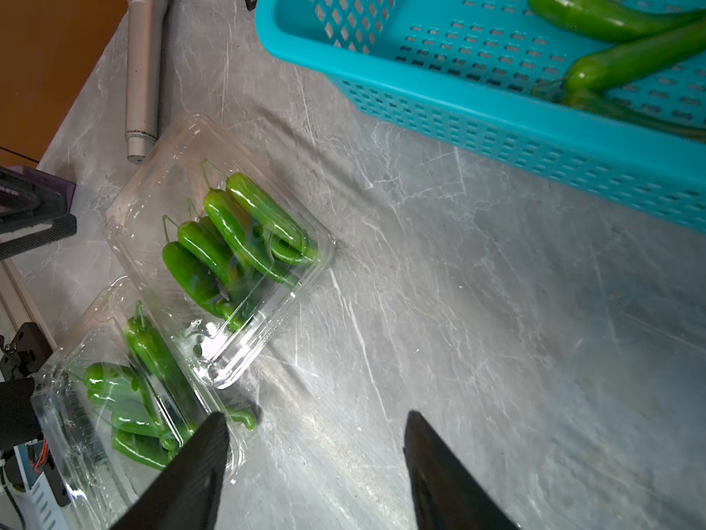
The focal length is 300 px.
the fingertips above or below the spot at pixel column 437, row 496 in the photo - above
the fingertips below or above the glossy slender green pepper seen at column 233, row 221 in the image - below
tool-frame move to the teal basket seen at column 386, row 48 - right 2.3 inches, up 4.9 inches, forward 9.4 inches
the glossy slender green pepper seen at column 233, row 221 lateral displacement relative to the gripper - left 2.6 inches
